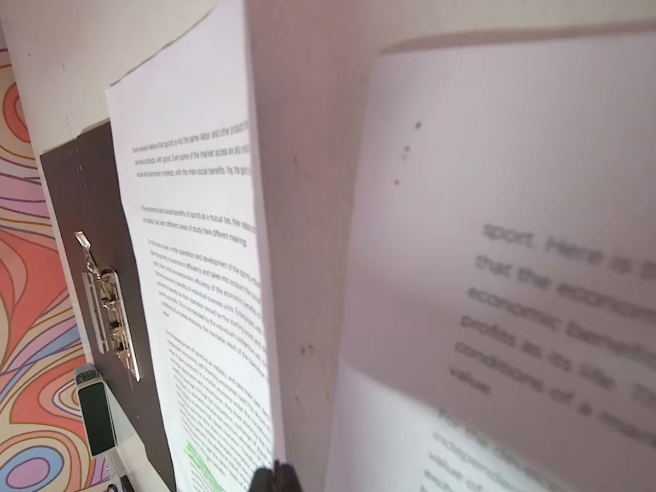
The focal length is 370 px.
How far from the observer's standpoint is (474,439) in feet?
0.293

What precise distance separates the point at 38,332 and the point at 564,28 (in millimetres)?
816

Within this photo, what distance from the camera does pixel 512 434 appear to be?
0.083m

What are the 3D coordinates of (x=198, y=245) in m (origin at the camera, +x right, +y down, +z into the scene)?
(-0.059, 0.000, 0.158)

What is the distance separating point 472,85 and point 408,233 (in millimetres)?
30

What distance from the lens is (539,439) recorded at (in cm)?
7.9

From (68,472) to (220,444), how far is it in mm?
767

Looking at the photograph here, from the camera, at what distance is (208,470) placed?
8.68 inches

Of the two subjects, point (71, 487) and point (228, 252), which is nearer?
point (228, 252)

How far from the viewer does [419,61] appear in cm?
8.0

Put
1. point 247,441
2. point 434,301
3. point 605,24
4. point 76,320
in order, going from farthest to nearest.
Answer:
1. point 76,320
2. point 247,441
3. point 434,301
4. point 605,24

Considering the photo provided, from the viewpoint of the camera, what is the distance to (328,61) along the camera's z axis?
9.5cm

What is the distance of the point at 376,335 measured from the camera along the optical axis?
104 millimetres

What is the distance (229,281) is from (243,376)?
0.141ft

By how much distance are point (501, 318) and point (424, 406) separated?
0.032 m

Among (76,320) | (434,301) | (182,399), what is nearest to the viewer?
(434,301)

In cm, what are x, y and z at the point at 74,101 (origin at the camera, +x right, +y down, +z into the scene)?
(-20.9, -11.2, 28.4)

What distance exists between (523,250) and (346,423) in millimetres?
77

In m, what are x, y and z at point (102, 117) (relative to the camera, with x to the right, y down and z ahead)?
(-0.150, -0.079, 0.230)

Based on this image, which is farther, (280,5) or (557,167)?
(280,5)

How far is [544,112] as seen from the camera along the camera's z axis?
6.8 cm

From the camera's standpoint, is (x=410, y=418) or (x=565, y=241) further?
(x=410, y=418)

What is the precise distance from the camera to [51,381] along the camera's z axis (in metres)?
0.632
